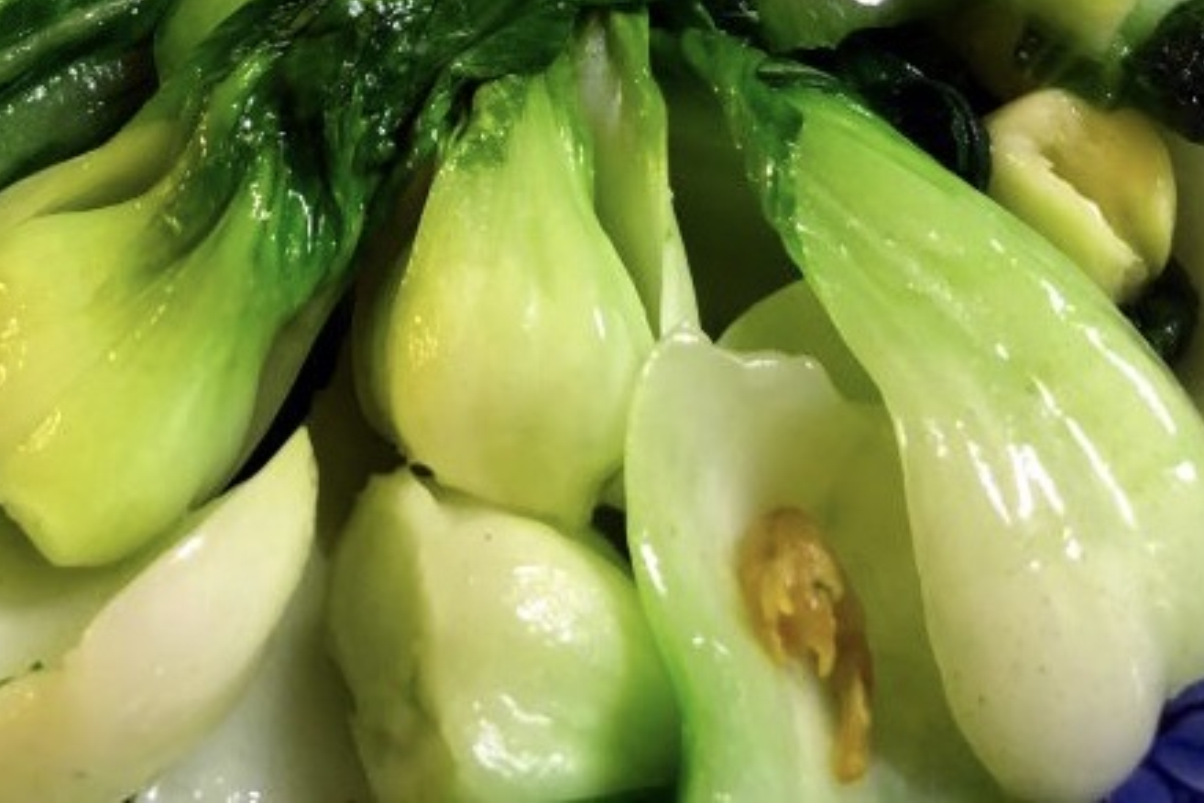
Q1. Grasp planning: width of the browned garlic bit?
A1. 1 centimetre

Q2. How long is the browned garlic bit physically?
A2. 3 centimetres

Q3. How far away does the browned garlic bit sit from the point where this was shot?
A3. 30 centimetres

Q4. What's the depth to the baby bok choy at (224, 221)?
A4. 30 centimetres

